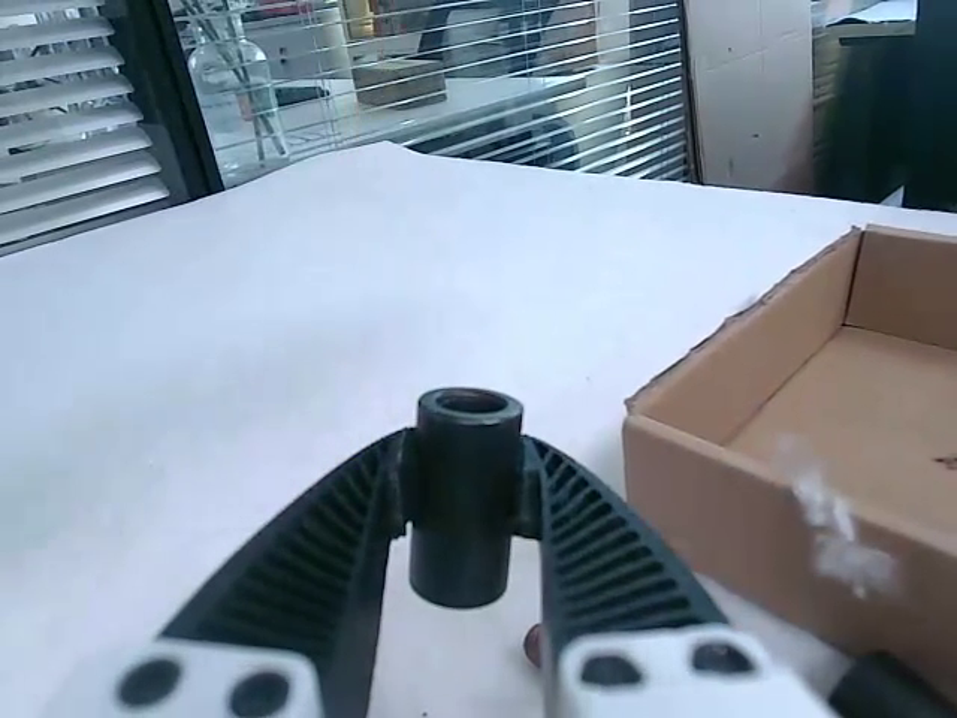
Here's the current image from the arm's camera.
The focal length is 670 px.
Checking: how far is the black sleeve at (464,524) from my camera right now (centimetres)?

11.3 centimetres.

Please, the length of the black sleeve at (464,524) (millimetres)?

38 millimetres.

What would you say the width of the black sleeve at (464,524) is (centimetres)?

2.0 centimetres.

